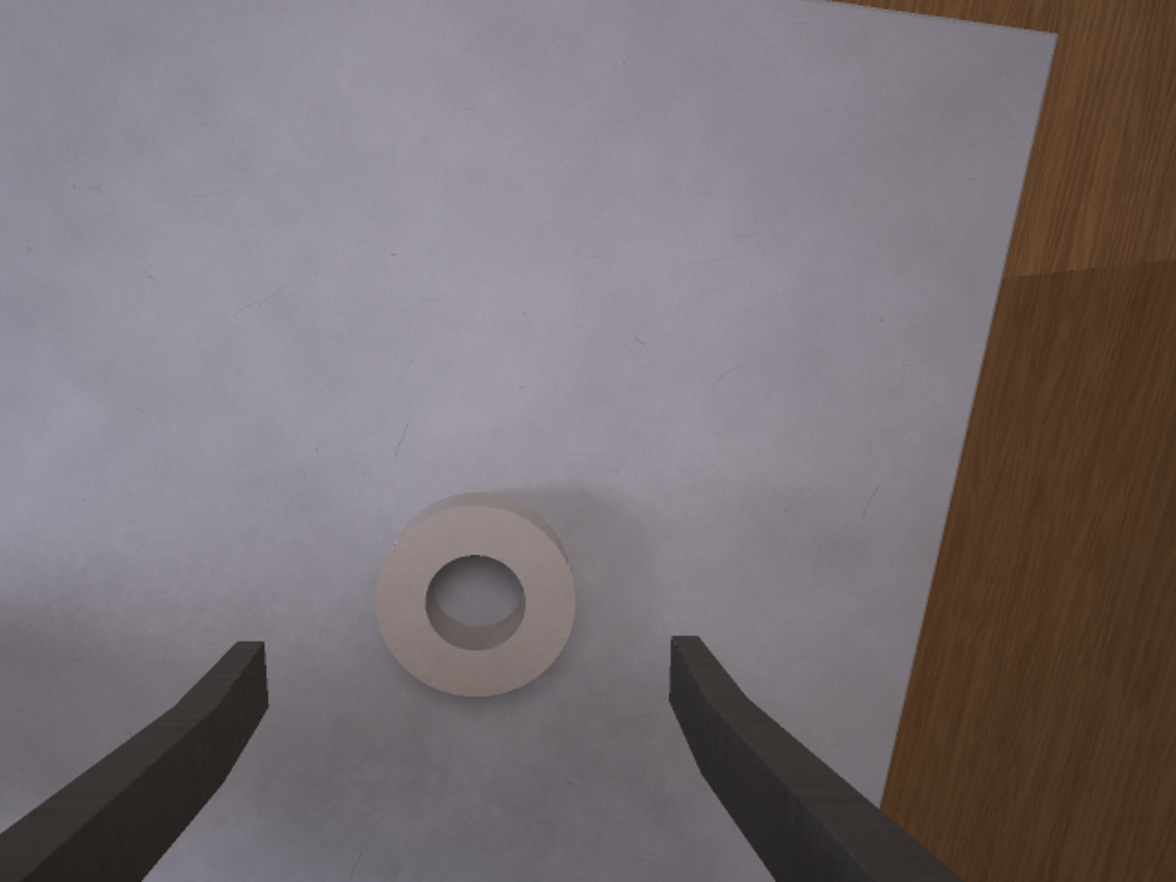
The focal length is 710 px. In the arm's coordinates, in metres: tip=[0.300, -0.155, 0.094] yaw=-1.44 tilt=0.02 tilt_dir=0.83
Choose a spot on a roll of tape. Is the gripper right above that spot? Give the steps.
Roll of tape: at (454, 642)
Where the gripper would land: (483, 551)
Offset right in the picture ~ -0.008 m
Offset up in the picture ~ -0.026 m
Picture right, in the arm's axes = (cos(yaw), sin(yaw)) = (cos(-1.44), sin(-1.44)) = (0.130, -0.991)
Picture up, in the arm's axes = (-sin(yaw), cos(yaw)) = (0.991, 0.130)
Move = offset right * picture right + offset up * picture up = -0.008 * (0.130, -0.991) + (-0.026) * (0.991, 0.130) = (-0.027, 0.005) m
New position = tip + move = (0.300, -0.155) + (-0.027, 0.005) = (0.273, -0.150) m
Length of the move = sqrt((-0.027)**2 + 0.005**2) = 0.027 m
Lined up (within 0.02 m)? 0.027 >= 0.02, so no
